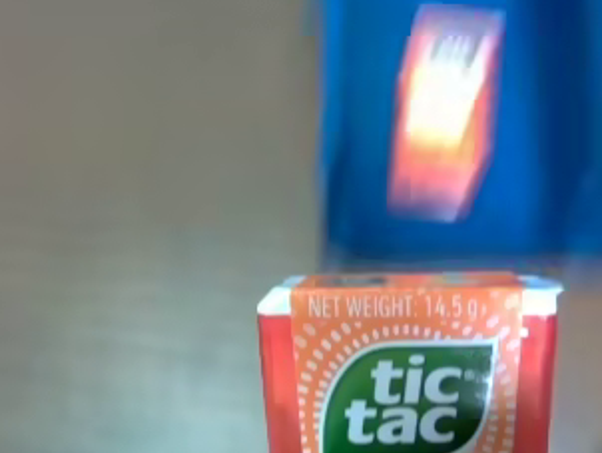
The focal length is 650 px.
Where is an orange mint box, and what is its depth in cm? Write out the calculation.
Pixel: (403, 356)
Opposite edges: (270, 450), (547, 450)
Size in pixels = 547 - 270 = 277 px
Physical size ≈ 3.3 cm
Distance = focal length * physical size / size in pixels = 650 * 3.3 / 277 = 7.7 cm
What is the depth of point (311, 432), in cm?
7.6
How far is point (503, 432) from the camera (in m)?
0.076
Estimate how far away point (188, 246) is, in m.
0.282
